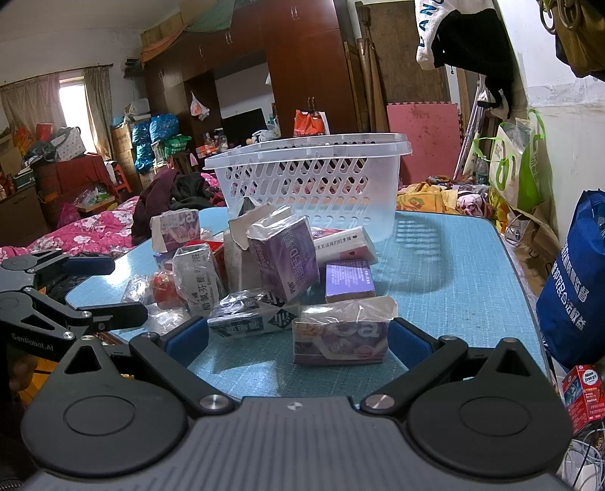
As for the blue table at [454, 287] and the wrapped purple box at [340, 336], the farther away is the blue table.
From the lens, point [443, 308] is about 0.231 metres away.
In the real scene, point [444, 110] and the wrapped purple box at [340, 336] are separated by 2.863 metres, point to point.
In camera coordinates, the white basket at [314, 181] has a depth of 0.341 metres.
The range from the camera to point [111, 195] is 2.757 metres.
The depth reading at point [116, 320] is 0.160 metres.
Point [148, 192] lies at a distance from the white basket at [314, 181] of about 1.323 metres.
